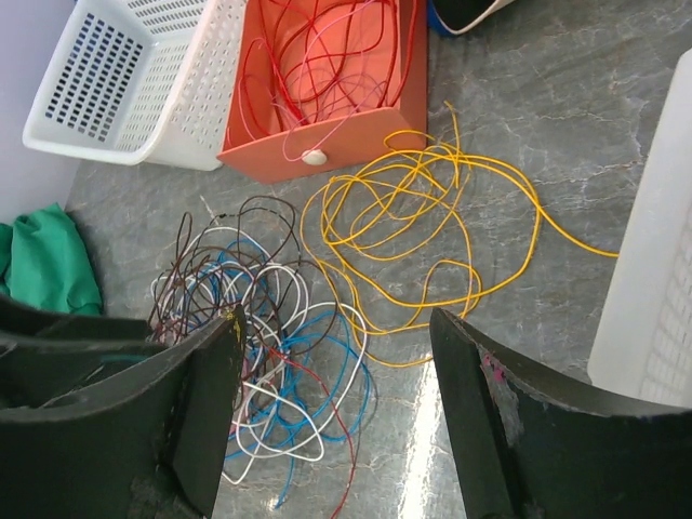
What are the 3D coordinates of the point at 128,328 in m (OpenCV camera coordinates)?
(-0.165, 0.052, 0.321)

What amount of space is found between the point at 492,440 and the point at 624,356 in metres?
0.100

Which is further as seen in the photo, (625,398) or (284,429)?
(284,429)

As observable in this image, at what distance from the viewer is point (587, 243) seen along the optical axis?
26.8 cm

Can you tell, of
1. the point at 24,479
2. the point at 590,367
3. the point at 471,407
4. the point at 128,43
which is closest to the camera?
the point at 24,479

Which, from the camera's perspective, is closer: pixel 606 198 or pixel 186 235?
pixel 606 198

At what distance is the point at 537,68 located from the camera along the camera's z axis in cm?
31.7

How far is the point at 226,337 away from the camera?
12.5cm

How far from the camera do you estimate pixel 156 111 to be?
59.6 centimetres

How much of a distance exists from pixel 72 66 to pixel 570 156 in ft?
2.152

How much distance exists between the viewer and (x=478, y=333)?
118 millimetres

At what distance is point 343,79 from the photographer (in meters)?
0.416

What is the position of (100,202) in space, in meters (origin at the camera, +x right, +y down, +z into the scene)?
(-0.365, -0.086, 0.627)

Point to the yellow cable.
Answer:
(416, 227)

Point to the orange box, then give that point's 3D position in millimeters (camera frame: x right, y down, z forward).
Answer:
(324, 140), at (-15, -97, 340)

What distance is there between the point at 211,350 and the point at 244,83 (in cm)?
37.7

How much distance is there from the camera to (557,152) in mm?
293

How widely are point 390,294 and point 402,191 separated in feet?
0.281

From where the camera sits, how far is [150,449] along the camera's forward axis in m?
0.076
